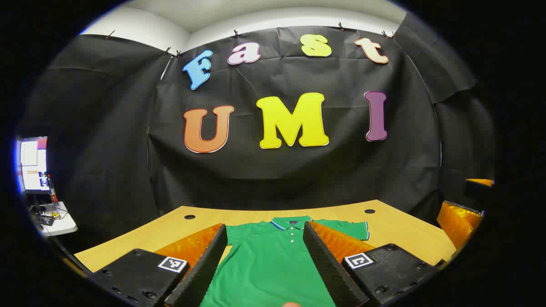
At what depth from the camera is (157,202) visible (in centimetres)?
67.9

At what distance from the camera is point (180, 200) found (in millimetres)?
722

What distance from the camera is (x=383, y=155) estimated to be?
591 millimetres

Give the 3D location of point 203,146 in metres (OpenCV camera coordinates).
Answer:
(-0.375, -0.045, 0.721)

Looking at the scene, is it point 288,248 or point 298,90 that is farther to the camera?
point 298,90

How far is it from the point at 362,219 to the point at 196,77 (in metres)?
1.25

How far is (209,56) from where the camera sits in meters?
0.74

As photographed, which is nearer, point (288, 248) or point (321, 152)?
point (288, 248)

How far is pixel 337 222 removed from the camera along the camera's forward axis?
464 mm

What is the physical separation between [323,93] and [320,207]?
656mm

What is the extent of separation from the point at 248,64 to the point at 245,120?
404 mm

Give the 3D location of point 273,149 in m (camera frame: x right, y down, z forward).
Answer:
(0.004, -0.023, 0.718)

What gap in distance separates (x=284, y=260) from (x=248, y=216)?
1.139ft

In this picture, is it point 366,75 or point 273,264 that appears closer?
point 273,264

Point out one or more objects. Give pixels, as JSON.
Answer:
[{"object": "green polo shirt", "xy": [269, 265]}, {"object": "monitor", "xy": [35, 165]}, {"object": "wooden table", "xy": [401, 234]}]

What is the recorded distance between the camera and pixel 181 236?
0.37m

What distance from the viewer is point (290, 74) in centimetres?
65.9

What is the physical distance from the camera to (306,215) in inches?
23.08
